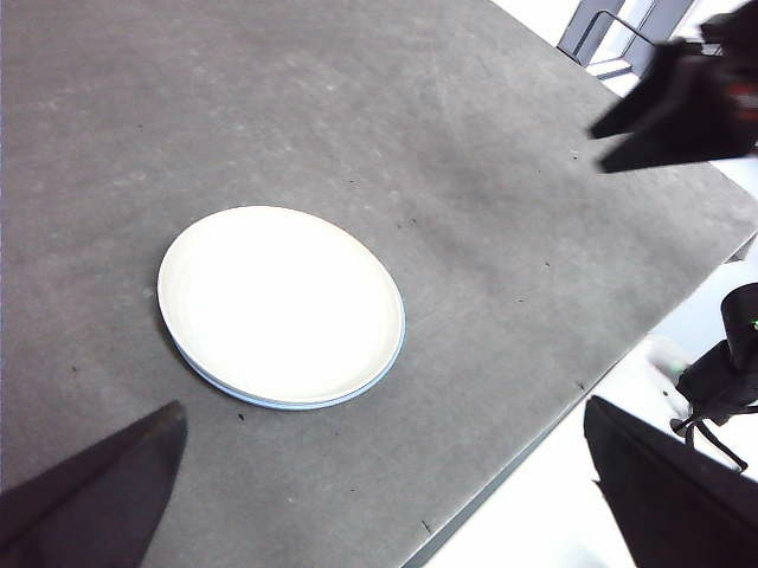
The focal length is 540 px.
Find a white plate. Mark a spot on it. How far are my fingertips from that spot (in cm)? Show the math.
Where the fingertips would meet: at (392, 413), depth ≈ 12.3 cm
White plate: at (281, 302), depth ≈ 47.5 cm
Ahead = object depth - fingertip depth = 47.5 - 12.3 = 35.2 cm
Right of the fingertips ≈ -9.5 cm
Down from the fingertips ≈ -1.4 cm
Total distance = sqrt(ahead^2 + right^2 + down^2) = sqrt(35.2^2 + (-9.5)^2 + (-1.4)^2) = 36.5 cm
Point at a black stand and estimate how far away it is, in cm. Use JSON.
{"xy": [723, 379], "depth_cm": 51.2}
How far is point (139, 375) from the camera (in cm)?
40.5
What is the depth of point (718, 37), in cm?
34.6
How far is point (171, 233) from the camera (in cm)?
50.0
